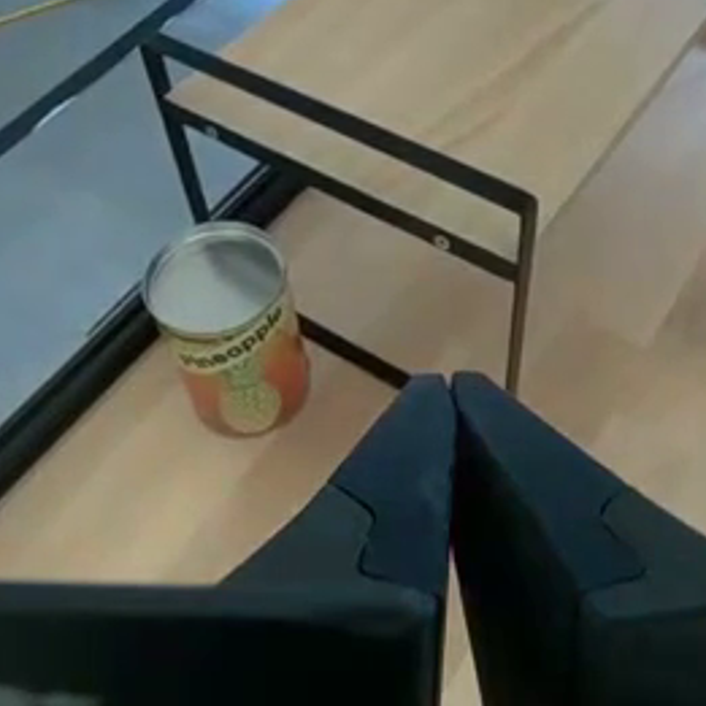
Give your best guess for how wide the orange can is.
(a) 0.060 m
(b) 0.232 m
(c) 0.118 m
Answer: a
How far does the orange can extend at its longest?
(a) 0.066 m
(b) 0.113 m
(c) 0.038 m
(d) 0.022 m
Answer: b
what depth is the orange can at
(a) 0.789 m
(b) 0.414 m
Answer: b
